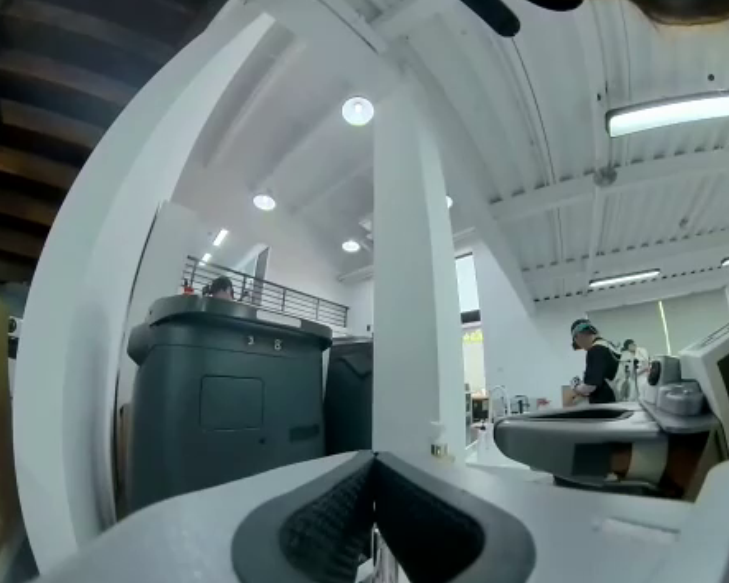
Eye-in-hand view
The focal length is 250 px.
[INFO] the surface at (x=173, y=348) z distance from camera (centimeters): 45
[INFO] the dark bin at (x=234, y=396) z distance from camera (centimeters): 50
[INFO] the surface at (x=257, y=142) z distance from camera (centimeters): 434
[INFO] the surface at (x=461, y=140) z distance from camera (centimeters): 169
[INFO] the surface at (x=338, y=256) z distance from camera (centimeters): 728
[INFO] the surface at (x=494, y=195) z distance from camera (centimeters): 220
